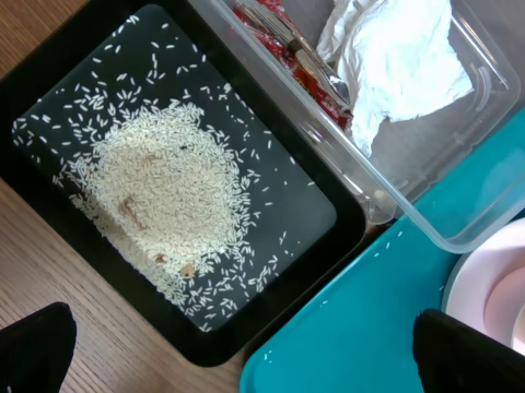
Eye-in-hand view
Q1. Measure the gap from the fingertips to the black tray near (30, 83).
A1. ~27.5 centimetres

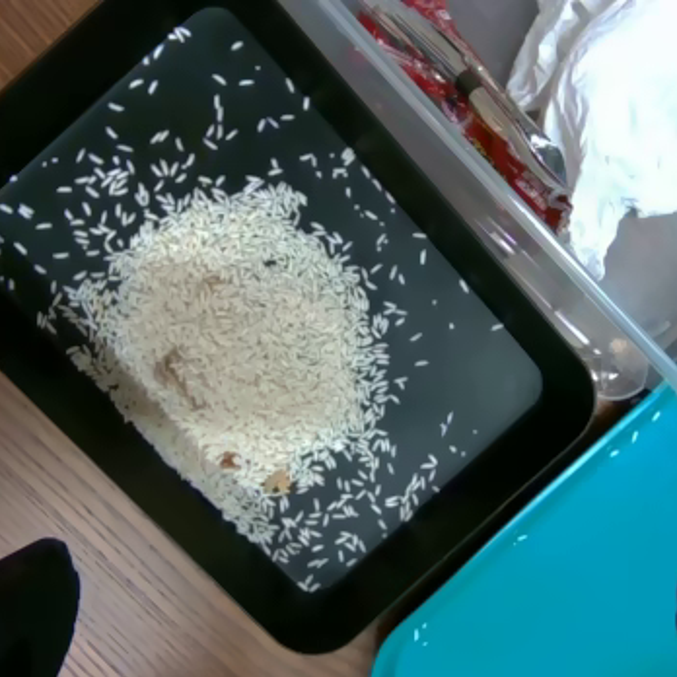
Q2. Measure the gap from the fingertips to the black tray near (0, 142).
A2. ~27.0 centimetres

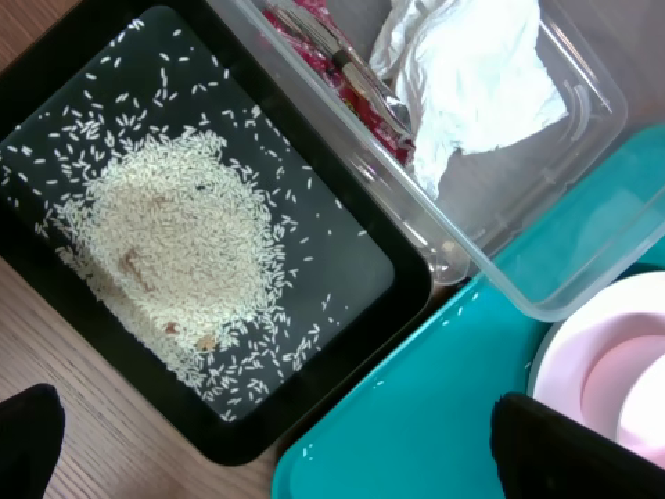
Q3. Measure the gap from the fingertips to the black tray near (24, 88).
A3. ~26.9 centimetres

